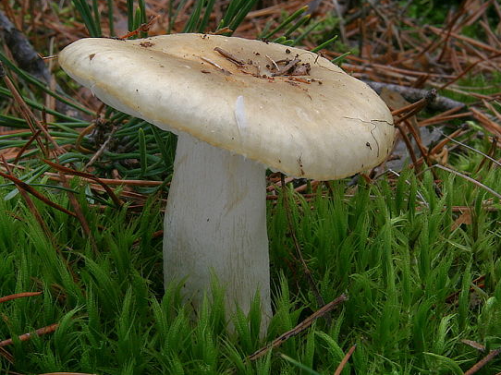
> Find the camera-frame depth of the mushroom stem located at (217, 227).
about 22.0 cm
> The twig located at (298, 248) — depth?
about 22.8 cm
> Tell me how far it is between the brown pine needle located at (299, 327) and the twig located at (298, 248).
about 2.6 cm
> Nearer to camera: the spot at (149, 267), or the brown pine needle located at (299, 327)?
the brown pine needle located at (299, 327)
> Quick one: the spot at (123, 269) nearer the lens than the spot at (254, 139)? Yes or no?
no
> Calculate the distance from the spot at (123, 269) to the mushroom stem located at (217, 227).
about 3.1 cm
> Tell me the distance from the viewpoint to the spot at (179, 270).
about 22.4 cm
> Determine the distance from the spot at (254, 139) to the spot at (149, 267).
about 7.8 cm
